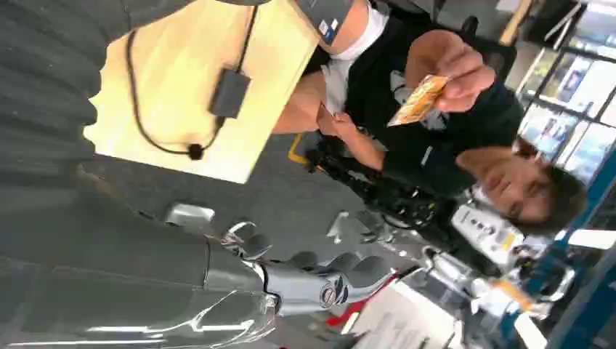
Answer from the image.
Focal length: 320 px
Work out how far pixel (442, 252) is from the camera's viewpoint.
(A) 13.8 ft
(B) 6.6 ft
B
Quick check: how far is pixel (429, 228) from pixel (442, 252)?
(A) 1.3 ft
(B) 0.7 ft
B
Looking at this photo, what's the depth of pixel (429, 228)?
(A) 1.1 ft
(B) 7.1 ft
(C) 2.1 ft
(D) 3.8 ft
B
